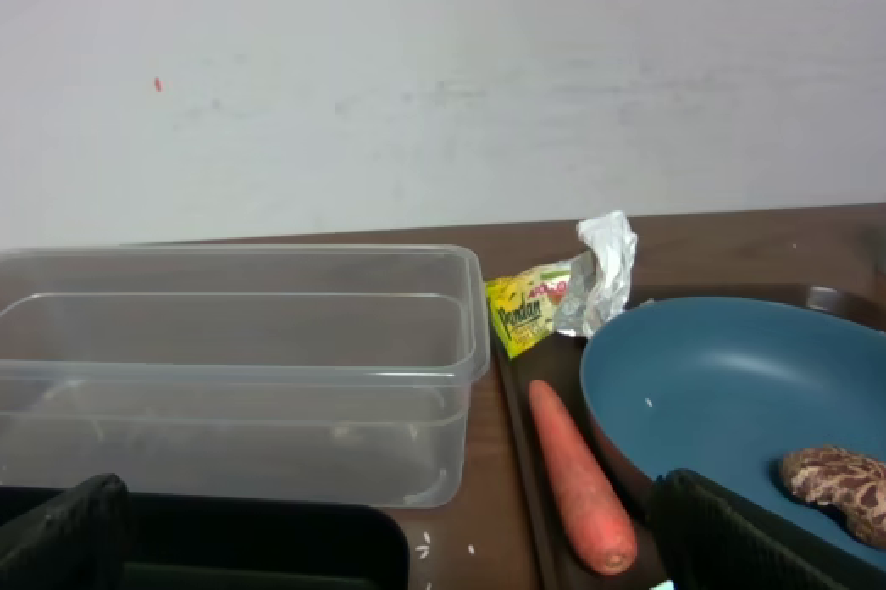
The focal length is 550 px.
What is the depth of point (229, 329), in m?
0.38
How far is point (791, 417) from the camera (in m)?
0.33
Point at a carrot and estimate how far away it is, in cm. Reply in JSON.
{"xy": [598, 526], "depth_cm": 24.3}
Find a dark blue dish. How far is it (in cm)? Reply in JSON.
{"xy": [768, 378], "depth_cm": 34.9}
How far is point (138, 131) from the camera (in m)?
0.56
